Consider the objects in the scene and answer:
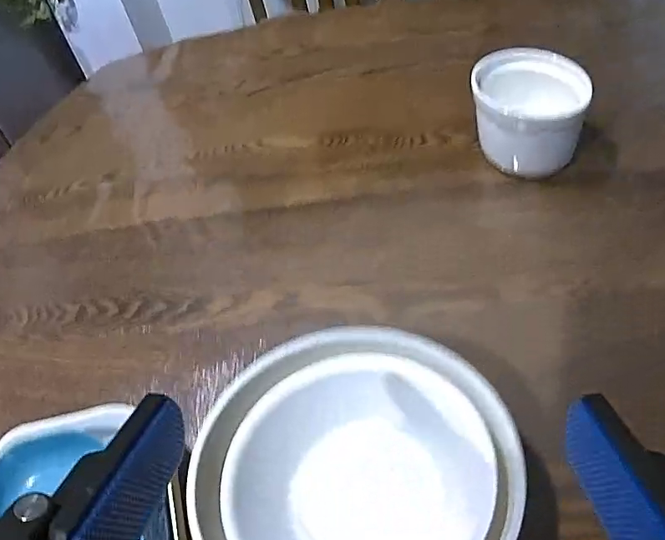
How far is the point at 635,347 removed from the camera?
25.3cm

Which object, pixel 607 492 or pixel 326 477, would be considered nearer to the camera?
pixel 607 492

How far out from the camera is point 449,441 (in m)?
0.211

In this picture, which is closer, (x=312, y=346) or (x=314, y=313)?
(x=312, y=346)

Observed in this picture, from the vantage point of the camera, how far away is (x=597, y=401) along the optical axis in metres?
0.102

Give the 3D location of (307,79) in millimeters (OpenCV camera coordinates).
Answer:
(-28, -187, 482)

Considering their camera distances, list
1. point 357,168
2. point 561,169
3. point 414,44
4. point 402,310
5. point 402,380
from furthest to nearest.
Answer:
point 414,44 → point 357,168 → point 561,169 → point 402,310 → point 402,380

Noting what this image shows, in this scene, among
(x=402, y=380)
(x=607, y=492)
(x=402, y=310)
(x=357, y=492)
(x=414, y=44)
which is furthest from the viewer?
(x=414, y=44)

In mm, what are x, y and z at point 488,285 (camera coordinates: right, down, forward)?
(94, 9, 302)

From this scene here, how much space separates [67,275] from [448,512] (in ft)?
1.121

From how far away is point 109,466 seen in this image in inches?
3.47

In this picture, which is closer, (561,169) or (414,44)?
(561,169)

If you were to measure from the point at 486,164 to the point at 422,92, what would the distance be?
0.111m

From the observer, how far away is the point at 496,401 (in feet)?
0.656

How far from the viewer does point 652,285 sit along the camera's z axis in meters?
0.273

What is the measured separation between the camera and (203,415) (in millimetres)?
290

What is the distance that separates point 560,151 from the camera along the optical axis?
31.9 centimetres

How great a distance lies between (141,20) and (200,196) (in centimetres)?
118.8

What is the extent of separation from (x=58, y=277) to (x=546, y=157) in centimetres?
39.4

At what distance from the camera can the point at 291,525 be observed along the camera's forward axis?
0.757 ft

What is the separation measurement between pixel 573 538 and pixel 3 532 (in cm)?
23.6

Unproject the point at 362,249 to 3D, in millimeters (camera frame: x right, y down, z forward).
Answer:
(20, -14, 339)

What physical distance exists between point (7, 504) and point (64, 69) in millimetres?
1445
